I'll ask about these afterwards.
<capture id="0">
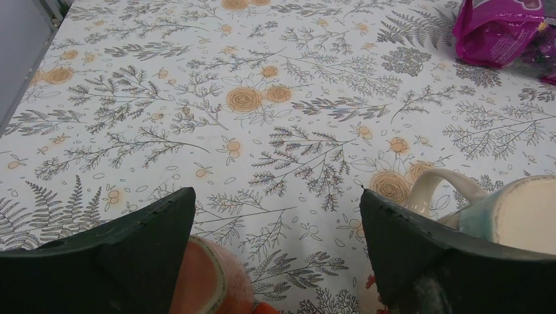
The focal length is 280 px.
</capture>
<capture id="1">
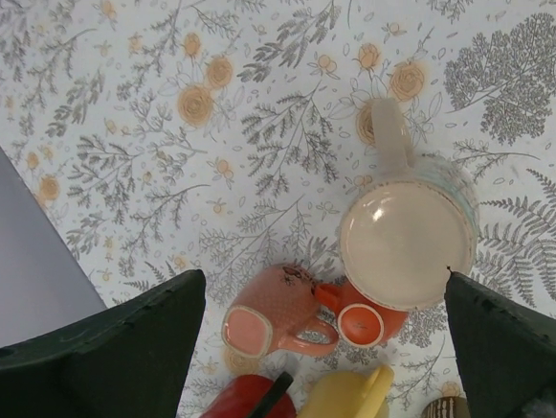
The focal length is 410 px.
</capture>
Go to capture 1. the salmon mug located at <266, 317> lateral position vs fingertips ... 5 centimeters to the left
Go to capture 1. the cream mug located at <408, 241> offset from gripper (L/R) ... 4 centimeters to the right
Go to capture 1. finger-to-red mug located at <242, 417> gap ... 28 centimeters
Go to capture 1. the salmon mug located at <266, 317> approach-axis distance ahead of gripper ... 7 centimeters
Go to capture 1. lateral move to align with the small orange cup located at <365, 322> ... 3 centimeters to the right
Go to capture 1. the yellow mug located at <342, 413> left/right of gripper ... right
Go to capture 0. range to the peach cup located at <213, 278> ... 14 centimeters
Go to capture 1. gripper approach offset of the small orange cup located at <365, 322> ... 7 centimeters
